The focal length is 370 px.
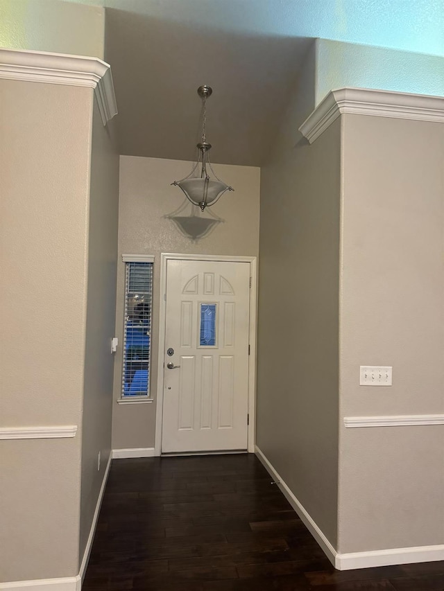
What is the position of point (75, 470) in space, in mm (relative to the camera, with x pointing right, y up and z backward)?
(-754, -906, -1916)

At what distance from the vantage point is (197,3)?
2.40m

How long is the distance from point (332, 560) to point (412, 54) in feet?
11.0

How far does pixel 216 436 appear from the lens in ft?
12.3

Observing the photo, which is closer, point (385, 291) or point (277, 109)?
point (385, 291)

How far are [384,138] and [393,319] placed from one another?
1076mm

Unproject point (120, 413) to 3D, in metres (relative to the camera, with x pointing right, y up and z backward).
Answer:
(-0.98, -1.14, -3.59)

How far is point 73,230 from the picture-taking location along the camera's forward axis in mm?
1945

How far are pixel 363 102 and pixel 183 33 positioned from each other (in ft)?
4.46

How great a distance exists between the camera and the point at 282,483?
3.00 m

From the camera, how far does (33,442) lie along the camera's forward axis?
189 cm

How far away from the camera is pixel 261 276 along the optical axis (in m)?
3.80

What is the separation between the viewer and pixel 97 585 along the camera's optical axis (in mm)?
1951

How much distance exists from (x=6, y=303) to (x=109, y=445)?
198 cm

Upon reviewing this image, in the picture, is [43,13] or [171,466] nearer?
[43,13]

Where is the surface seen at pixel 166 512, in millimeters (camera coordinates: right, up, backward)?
(-398, -1549, -2646)

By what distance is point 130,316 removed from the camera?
363cm

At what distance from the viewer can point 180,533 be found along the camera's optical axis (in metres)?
2.40

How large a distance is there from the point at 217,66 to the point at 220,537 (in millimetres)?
3301

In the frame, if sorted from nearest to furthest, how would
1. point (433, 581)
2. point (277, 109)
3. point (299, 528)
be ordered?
1. point (433, 581)
2. point (299, 528)
3. point (277, 109)

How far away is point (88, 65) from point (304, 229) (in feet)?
5.49

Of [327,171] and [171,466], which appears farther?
[171,466]

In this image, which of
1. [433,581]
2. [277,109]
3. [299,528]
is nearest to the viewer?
[433,581]
